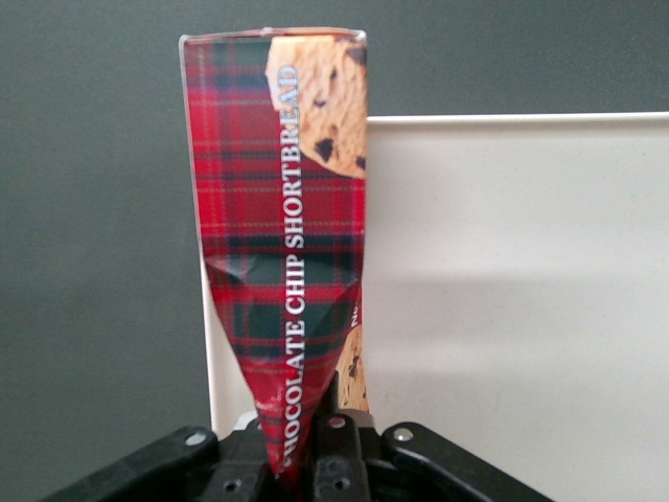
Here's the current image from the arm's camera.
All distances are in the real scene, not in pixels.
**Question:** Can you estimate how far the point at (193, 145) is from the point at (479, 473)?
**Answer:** 9.6cm

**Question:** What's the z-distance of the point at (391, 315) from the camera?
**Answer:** 20.2cm

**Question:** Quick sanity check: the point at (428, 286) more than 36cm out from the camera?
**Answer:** nope

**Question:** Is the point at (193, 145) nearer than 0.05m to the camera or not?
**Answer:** nope

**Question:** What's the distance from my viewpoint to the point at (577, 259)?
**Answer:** 19.8cm

